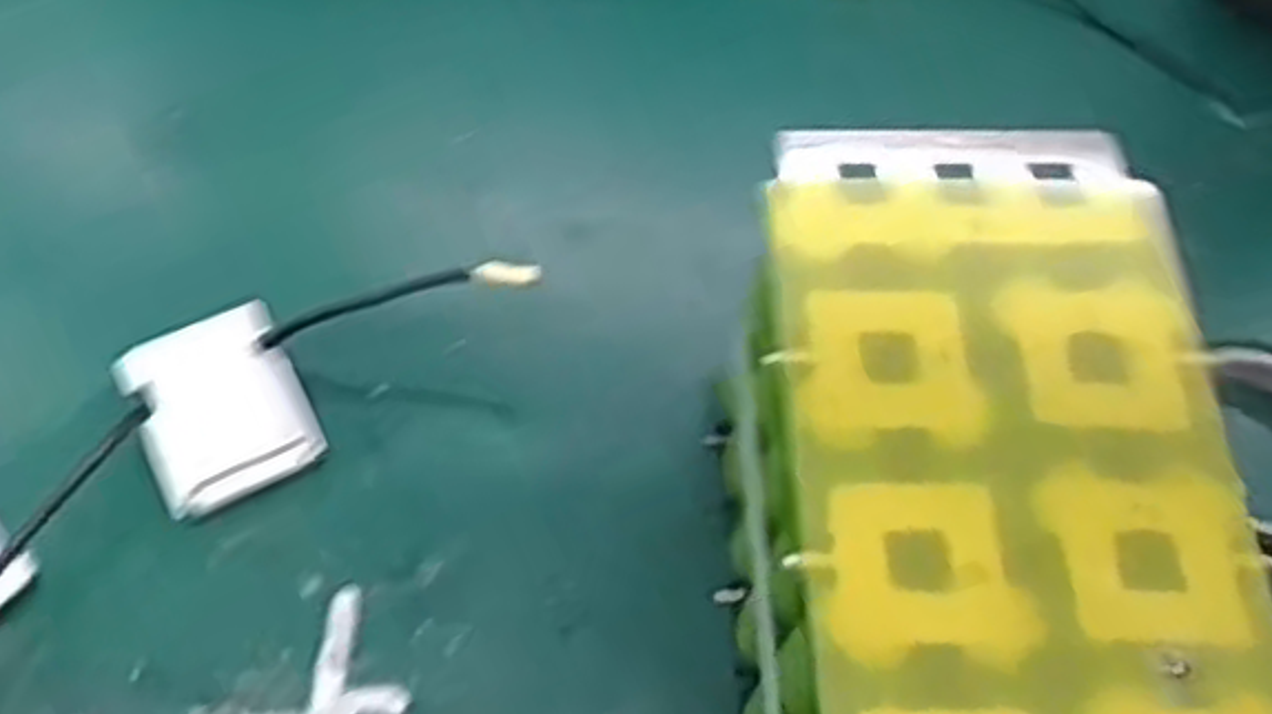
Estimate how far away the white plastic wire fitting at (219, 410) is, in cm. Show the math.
Edges: (186, 325), (257, 493)
Real span ≈ 7.7 cm
Span in the image = √((257 - 186)² + (493 - 325)²) = 182 px
Focal length ≈ 1360 px
Distance = focal length × real span / span in the image = 1360 × 7.7 / 182 = 57.5 cm
